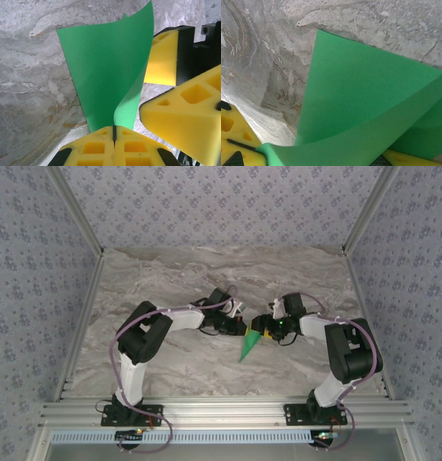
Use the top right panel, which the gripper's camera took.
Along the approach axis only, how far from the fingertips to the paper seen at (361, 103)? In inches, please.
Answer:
0.4in
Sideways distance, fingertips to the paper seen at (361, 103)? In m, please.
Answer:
Right: 0.025m
